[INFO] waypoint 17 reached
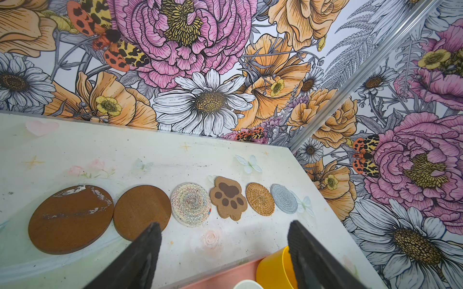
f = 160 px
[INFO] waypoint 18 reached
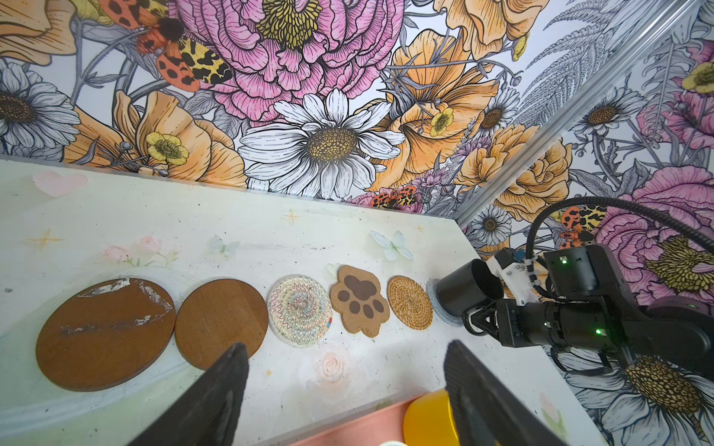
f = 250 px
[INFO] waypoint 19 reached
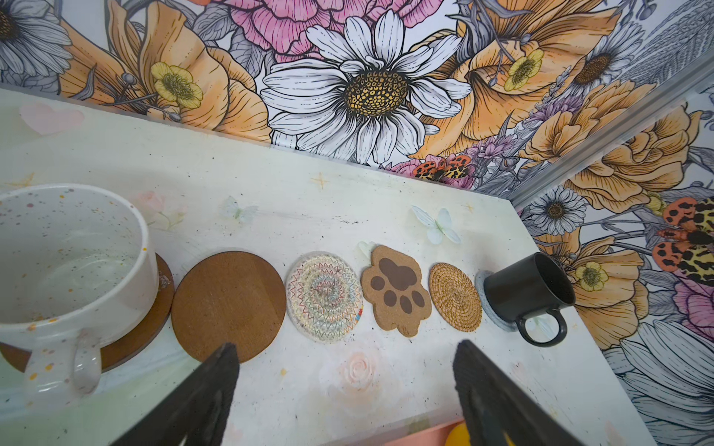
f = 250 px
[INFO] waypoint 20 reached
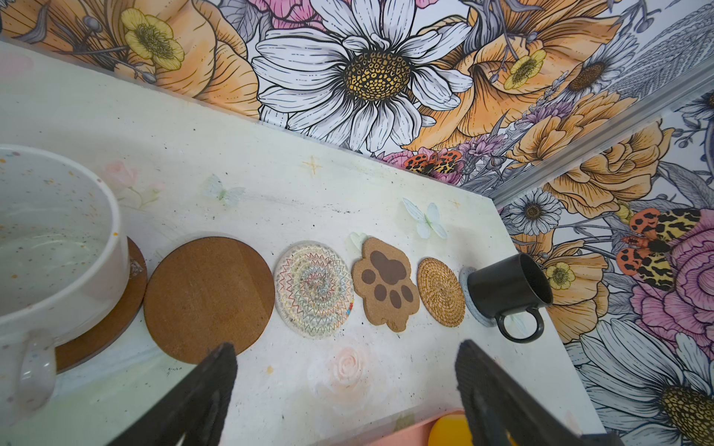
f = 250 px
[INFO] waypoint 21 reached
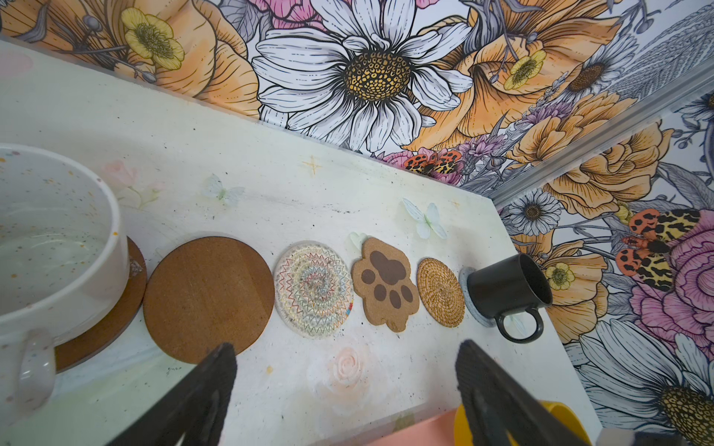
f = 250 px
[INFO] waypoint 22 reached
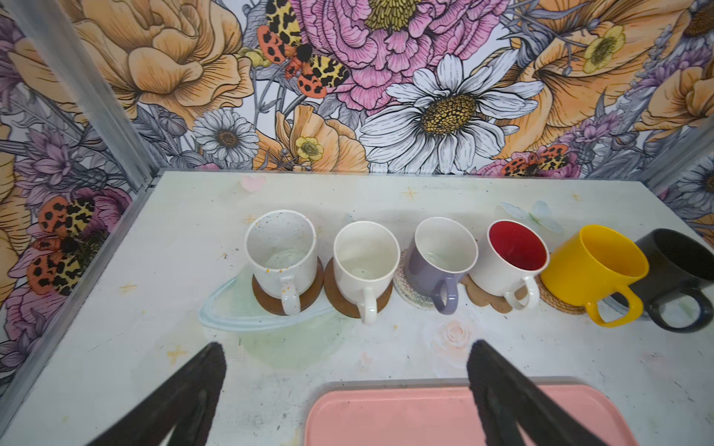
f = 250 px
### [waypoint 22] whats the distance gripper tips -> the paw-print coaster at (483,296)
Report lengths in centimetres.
37.5

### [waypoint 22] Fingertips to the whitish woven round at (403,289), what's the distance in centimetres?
31.7

